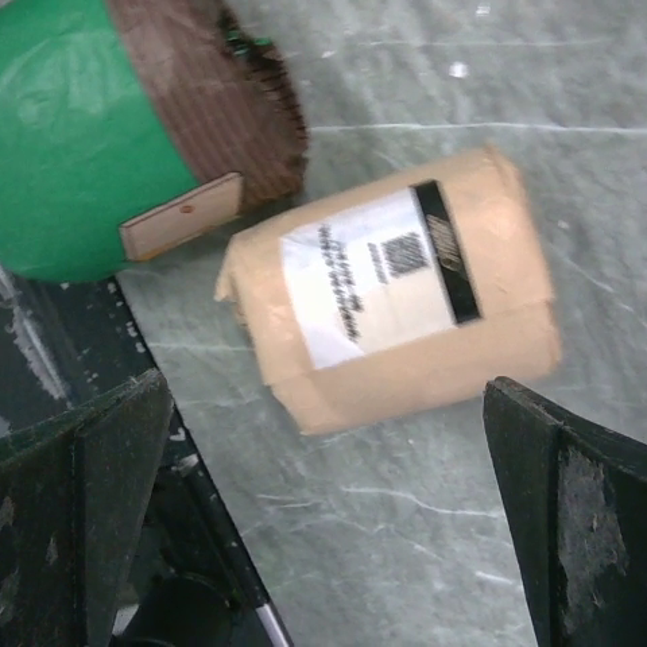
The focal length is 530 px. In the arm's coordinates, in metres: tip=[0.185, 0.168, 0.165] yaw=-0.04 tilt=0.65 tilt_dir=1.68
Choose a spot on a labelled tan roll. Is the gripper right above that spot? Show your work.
Labelled tan roll: at (391, 289)
Where the gripper would land: (355, 327)
Offset right in the image ≈ 0.013 m
Offset up in the image ≈ 0.016 m
Image right, in the arm's axes = (cos(yaw), sin(yaw)) = (cos(-0.04), sin(-0.04)) = (0.999, -0.040)
Image up, in the arm's axes = (-sin(yaw), cos(yaw)) = (0.040, 0.999)
Move = offset right · image right + offset up · image up = 0.013 · (0.999, -0.040) + 0.016 · (0.040, 0.999) = (0.014, 0.015) m
Target = tip + move = (0.185, 0.168) + (0.014, 0.015) = (0.199, 0.183) m
Length of the move = √(0.014² + 0.015²) = 0.021 m
Lined up (within 0.02 m)? 0.021 ≥ 0.02, so no
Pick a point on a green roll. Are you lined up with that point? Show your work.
Green roll: at (55, 135)
Where the gripper would land: (355, 327)
Offset right in the image ≈ -0.113 m
Offset up in the image ≈ 0.071 m
Image right, in the arm's axes = (cos(yaw), sin(yaw)) = (cos(-0.04), sin(-0.04)) = (0.999, -0.040)
Image up, in the arm's axes = (-sin(yaw), cos(yaw)) = (0.040, 0.999)
Move = offset right · image right + offset up · image up = -0.113 · (0.999, -0.040) + 0.071 · (0.040, 0.999) = (-0.110, 0.075) m
Target = tip + move = (0.185, 0.168) + (-0.110, 0.075) = (0.075, 0.243) m
Length of the move = √((-0.110)² + 0.075²) = 0.133 m
Lined up (within 0.02 m)? 0.133 ≥ 0.02, so no
